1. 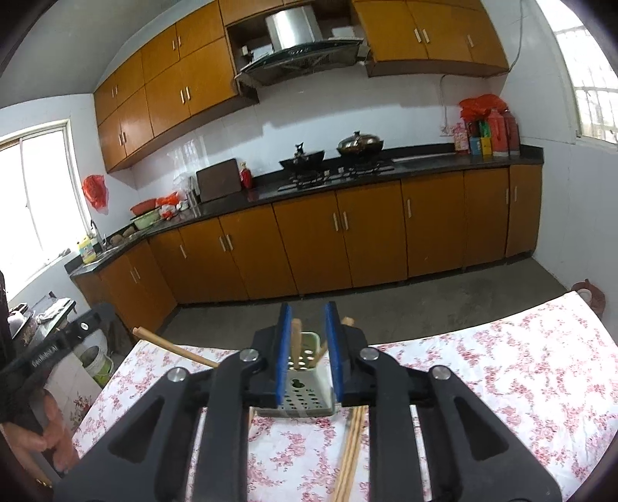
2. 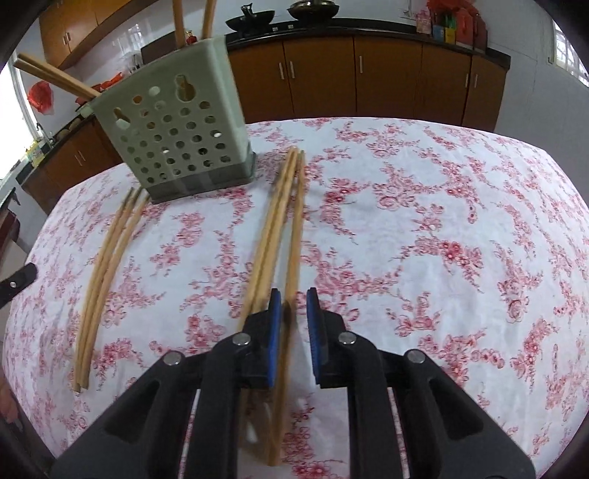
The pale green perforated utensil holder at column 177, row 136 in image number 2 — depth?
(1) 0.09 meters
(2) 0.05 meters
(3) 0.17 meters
3

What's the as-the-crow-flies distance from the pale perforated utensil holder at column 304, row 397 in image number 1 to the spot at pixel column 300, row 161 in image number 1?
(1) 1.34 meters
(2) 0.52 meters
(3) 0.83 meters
1

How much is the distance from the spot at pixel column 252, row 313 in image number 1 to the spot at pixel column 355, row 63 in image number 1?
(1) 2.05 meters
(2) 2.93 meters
1

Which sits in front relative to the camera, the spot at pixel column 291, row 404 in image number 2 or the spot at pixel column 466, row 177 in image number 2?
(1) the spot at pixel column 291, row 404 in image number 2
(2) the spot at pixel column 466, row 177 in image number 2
1

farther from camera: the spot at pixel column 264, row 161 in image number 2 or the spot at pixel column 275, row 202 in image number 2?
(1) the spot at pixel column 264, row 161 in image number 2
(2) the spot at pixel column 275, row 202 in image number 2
1

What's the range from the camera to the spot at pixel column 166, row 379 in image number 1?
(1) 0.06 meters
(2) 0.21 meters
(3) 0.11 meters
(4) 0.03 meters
1

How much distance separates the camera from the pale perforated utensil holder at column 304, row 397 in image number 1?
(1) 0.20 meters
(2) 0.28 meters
2

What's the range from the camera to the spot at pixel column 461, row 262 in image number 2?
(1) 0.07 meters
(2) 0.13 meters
2

